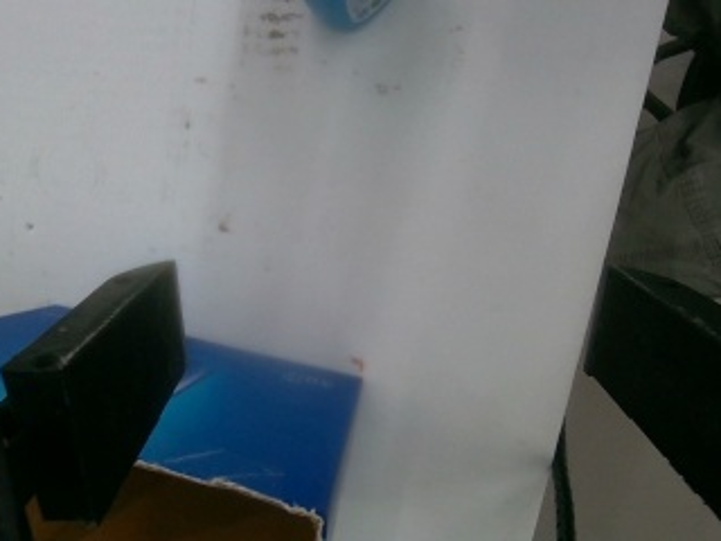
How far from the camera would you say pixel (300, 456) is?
21.6 cm
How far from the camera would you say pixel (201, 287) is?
34.6 cm
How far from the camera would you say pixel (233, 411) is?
25.0 cm
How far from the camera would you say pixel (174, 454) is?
19.8 cm
